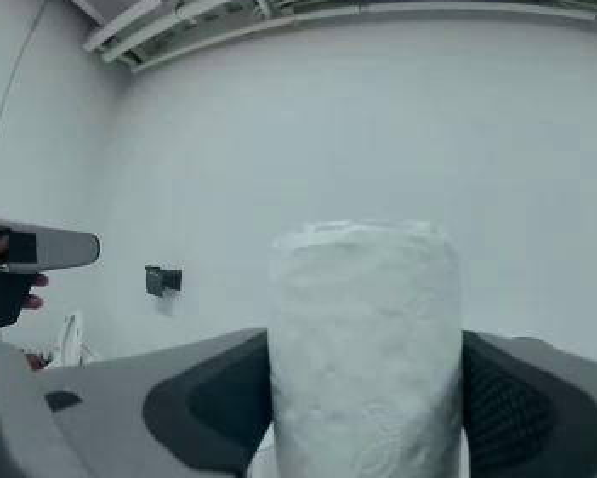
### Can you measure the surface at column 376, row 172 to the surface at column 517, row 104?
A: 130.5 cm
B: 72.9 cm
B

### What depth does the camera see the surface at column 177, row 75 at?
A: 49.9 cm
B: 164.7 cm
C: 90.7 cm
B

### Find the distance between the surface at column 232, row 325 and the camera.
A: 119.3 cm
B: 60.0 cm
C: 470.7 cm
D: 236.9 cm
A

